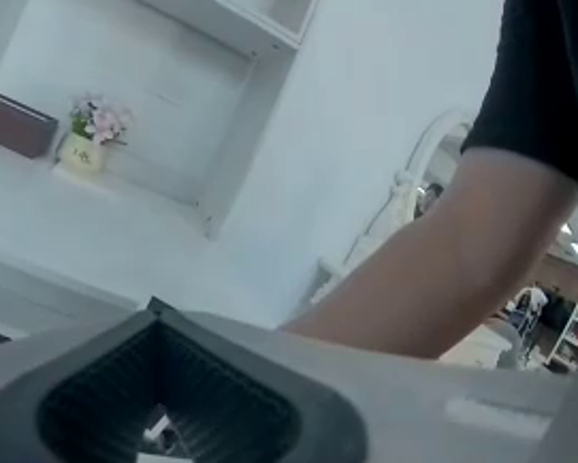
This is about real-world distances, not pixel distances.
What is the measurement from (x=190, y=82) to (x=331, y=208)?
0.673 m

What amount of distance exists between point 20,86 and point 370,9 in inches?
46.35

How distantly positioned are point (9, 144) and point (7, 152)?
1.30 inches

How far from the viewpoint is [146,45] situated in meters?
0.704

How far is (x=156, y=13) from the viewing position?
68.5cm

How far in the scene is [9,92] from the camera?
1.834 feet

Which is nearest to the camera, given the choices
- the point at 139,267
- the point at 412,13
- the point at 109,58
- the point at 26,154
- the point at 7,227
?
the point at 7,227

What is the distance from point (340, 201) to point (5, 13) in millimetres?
1205

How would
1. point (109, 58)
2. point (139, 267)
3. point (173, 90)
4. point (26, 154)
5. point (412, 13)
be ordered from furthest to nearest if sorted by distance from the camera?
point (412, 13) → point (173, 90) → point (109, 58) → point (26, 154) → point (139, 267)

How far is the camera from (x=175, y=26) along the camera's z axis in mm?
725

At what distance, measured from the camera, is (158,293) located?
0.407 metres

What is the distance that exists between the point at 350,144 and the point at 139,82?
753mm

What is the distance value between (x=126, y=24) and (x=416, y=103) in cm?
112.3

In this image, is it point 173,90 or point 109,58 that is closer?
point 109,58

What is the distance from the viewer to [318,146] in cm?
109.7

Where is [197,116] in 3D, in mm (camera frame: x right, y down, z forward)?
(-245, -322, 848)

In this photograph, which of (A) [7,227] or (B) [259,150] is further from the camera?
(B) [259,150]

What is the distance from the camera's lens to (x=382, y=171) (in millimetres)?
1300

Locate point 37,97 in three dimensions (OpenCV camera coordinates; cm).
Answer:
(-63.4, -33.5, 60.4)

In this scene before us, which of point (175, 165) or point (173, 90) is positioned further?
point (175, 165)

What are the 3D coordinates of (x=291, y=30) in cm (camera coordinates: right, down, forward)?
(3.6, -47.7, 71.3)

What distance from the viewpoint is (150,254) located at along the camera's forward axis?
492 mm

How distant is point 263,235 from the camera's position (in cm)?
111.5
